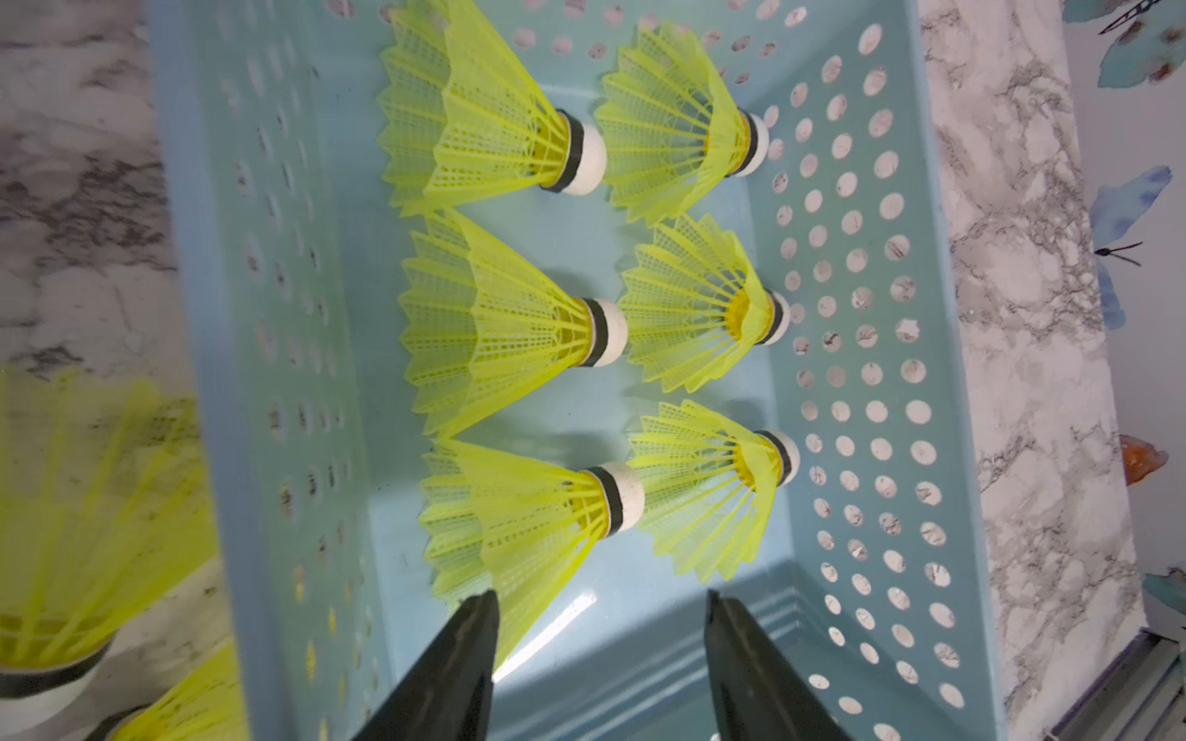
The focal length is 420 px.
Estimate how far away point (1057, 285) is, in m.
0.35
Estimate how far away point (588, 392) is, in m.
0.18
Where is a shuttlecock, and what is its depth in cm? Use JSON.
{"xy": [681, 140], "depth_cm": 17.4}
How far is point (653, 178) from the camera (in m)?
0.18
